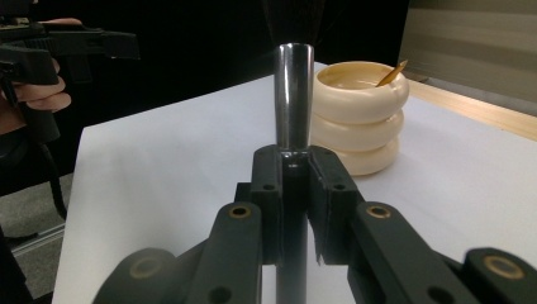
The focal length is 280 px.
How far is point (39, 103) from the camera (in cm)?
25.8
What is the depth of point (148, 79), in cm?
82.4
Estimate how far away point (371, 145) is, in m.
0.267
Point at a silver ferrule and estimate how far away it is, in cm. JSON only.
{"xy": [293, 74], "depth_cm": 8.0}
